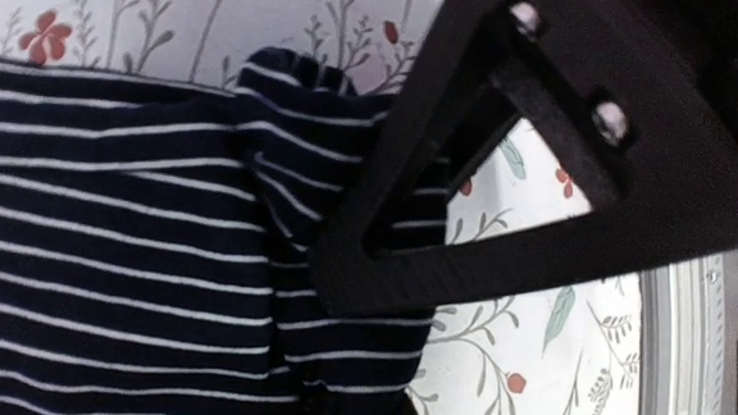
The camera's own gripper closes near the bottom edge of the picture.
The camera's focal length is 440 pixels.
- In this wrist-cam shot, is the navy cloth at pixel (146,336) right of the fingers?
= Nope
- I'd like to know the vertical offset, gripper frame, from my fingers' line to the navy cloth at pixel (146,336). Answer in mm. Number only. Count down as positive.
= -23
